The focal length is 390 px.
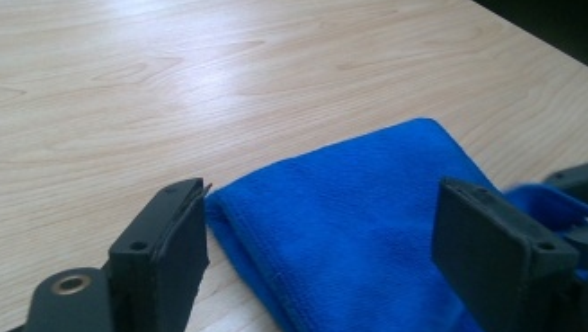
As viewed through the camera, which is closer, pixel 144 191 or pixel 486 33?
pixel 144 191

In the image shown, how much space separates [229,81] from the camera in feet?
0.881

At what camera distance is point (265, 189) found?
174 millimetres

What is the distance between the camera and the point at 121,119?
221mm

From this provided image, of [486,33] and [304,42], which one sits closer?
[304,42]

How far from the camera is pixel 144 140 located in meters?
0.214

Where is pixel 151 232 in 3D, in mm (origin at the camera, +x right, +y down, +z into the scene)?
(-27, 13, 73)

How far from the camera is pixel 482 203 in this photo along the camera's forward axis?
88mm

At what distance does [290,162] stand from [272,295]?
0.212ft

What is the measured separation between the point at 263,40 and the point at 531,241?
27.8 cm

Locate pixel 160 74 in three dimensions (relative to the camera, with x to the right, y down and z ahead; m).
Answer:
(-0.088, -0.061, 0.257)

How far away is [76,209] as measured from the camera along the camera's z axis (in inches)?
6.90

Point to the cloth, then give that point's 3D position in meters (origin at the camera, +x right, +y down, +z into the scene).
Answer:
(365, 257), at (0.031, 0.040, 0.171)

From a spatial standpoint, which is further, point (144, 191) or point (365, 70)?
point (365, 70)

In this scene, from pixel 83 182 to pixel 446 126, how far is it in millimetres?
239

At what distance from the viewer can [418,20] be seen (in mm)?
410

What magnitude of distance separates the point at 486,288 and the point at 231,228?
116 mm

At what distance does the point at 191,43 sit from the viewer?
290 mm
